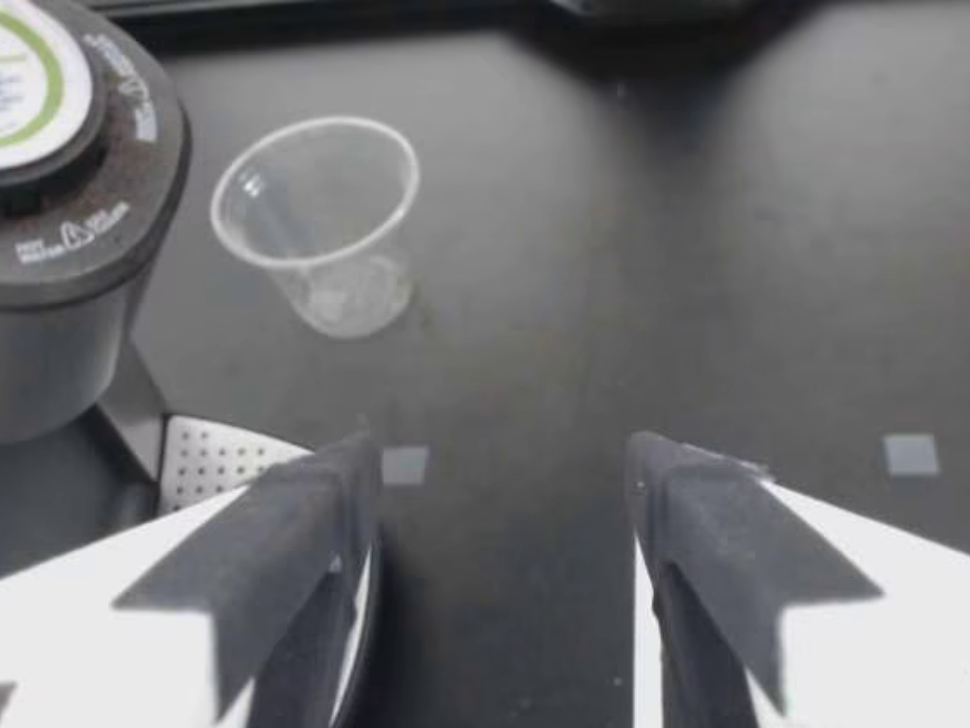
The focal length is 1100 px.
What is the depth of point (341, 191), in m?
0.527
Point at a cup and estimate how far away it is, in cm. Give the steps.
Pixel: (317, 215)
Endpoints: (260, 141), (412, 285)
Size in the image = √((412 - 260)² + (285 - 141)²) = 209 px
Actual size ≈ 9.4 cm
Distance from the camera = focal length · actual size / size in the image = 1100 · 9.4 / 209 = 49.5 cm
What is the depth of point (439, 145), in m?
0.589
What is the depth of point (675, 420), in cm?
47.1
